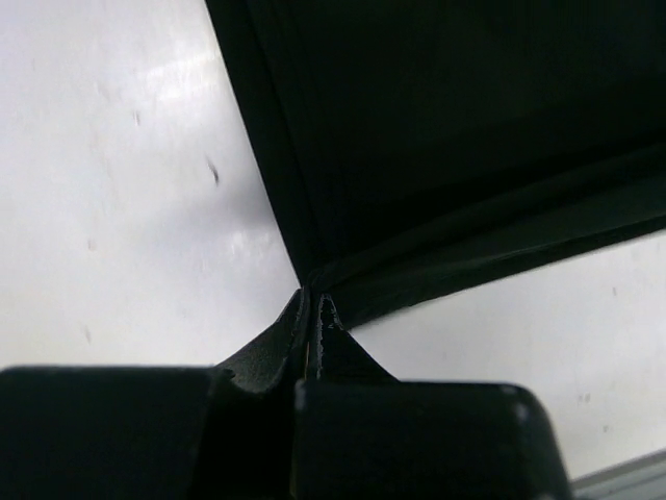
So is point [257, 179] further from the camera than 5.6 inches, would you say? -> Yes
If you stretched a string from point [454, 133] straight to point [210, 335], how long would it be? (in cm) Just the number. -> 16.5
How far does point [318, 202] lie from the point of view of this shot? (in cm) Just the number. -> 20.0
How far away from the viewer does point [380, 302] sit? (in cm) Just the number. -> 22.8
